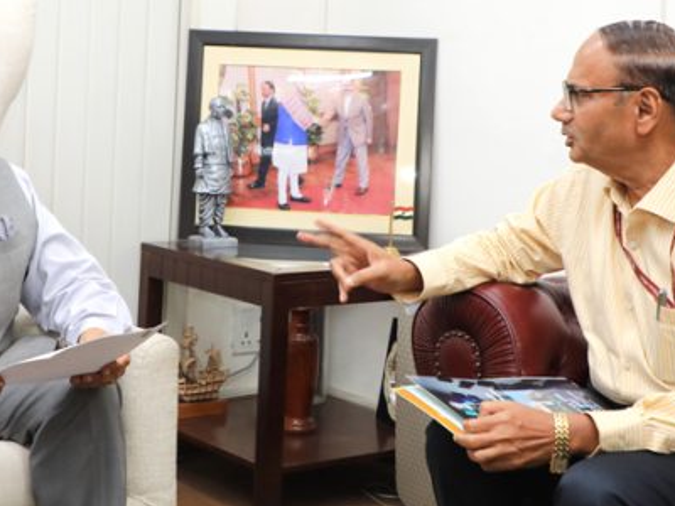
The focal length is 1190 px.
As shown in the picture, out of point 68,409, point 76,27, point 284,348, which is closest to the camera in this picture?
point 68,409

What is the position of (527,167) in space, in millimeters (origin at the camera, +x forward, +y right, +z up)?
(3122, 493, 222)

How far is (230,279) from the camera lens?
10.1 ft

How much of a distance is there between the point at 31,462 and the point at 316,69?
1.59 meters

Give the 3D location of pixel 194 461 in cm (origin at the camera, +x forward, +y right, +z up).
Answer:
(359, -43, -63)

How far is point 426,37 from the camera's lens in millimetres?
3374

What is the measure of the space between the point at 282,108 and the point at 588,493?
181cm

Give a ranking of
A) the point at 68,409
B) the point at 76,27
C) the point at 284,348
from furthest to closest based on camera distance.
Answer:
the point at 76,27 → the point at 284,348 → the point at 68,409

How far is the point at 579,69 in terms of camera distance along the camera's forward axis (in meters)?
2.01

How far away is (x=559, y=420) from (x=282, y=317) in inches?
46.2

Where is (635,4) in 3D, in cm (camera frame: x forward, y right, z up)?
(286, 71, 59)

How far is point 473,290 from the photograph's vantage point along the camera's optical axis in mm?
2222

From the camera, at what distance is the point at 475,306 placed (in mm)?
2202

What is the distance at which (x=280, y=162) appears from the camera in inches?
132

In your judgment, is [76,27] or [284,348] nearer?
[284,348]

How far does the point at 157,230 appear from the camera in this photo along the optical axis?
12.4 feet

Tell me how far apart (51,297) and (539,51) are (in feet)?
4.80

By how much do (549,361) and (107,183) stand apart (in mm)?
1851

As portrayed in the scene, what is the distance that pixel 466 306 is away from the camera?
2217mm

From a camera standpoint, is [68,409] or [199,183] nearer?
[68,409]

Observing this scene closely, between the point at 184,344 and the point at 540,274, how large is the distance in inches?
60.9

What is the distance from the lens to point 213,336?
3.79m

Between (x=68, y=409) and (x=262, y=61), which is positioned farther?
(x=262, y=61)
